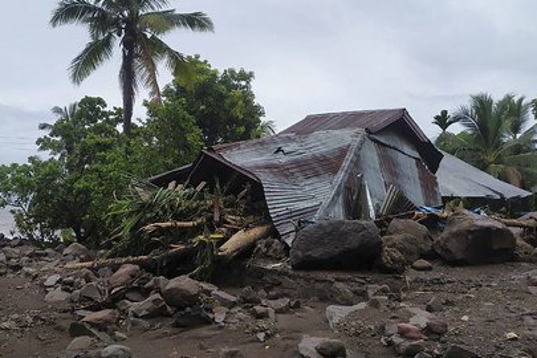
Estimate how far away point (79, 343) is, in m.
5.86
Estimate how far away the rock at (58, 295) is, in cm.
800.0
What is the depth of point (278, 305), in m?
6.43
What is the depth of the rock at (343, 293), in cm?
661.7
